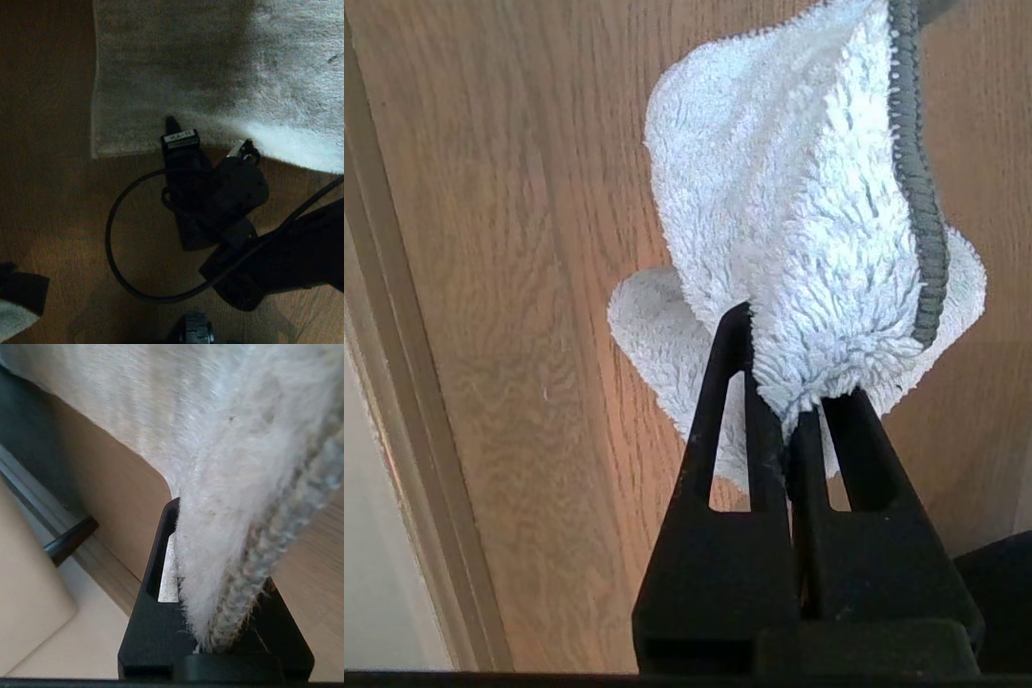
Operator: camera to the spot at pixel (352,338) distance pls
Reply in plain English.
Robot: That's 17.4 in.
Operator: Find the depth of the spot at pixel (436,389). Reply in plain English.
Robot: Looks like 20.4 in.
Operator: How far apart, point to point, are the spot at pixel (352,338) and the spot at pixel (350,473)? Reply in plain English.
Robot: About 3.8 in.
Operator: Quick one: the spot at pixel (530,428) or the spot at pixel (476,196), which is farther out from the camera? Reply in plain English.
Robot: It's the spot at pixel (530,428).
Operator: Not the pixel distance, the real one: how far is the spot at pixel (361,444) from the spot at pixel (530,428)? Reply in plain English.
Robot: Roughly 5.0 in in a straight line.
